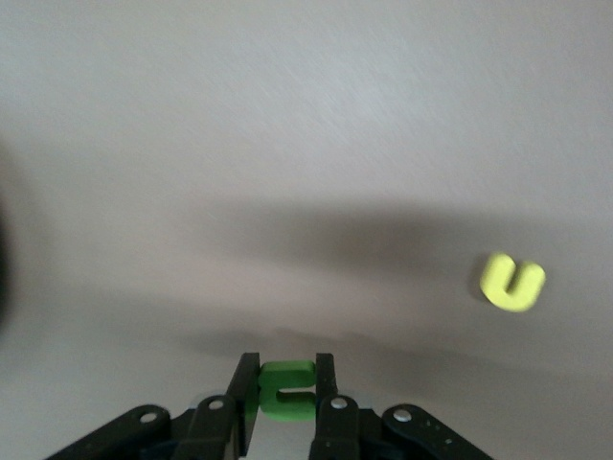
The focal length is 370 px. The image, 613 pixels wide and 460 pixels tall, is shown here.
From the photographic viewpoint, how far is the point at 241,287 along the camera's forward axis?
7.94 inches

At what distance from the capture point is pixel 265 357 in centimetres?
20.8

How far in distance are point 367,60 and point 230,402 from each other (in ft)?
0.502

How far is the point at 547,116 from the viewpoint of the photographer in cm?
16.4

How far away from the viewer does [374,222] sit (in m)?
0.184

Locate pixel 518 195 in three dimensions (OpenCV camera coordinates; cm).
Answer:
(9.8, -1.8, 17.2)

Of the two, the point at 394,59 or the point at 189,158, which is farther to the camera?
the point at 189,158

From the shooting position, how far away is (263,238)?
19.4cm

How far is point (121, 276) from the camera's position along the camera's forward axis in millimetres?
211

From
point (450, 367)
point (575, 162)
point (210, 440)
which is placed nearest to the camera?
point (210, 440)

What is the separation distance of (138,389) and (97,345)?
3.7 centimetres

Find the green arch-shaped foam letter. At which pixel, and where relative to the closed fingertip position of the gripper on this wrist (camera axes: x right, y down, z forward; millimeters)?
[286, 375], offset (1, -7, -19)

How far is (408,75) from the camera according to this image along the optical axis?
6.66 inches

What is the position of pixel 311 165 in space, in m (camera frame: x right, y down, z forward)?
(0.001, -0.034, 0.184)

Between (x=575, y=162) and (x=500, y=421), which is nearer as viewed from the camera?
(x=575, y=162)

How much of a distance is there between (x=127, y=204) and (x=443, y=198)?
16.6 centimetres

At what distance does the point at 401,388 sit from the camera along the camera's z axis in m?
0.199

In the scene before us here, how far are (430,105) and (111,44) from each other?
162 millimetres
